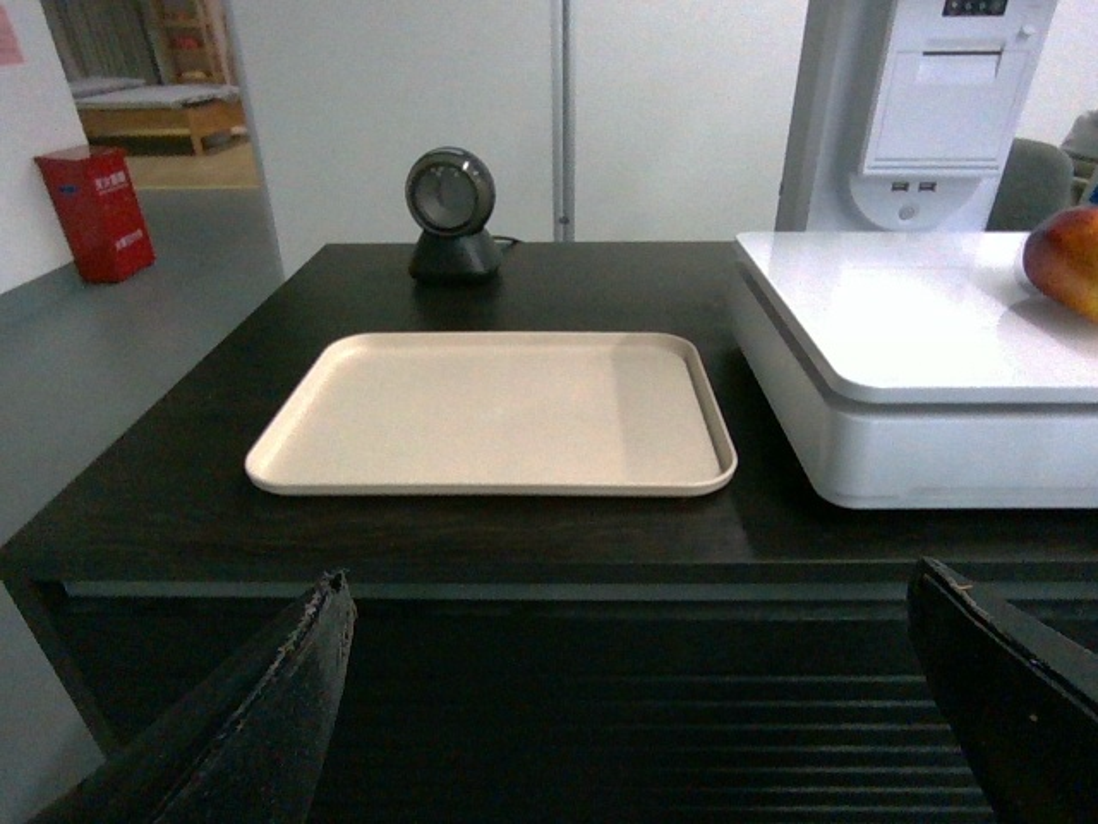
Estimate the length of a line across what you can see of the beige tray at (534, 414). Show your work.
Real span ≈ 30.2 cm
Endpoints: (277, 414), (719, 414)
Apparent span = 719 − 277 = 442 px
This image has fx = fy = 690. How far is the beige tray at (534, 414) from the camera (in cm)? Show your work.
Depth = focal length × real span / apparent span = 690 × 30.2 / 442 = 47.1 cm
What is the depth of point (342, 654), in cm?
9.6
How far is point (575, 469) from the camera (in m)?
0.43
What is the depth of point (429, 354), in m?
0.58
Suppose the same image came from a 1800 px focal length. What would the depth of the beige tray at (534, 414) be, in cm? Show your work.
Depth = focal length × real span / apparent span = 1800 × 30.2 / 442 = 123.0 cm
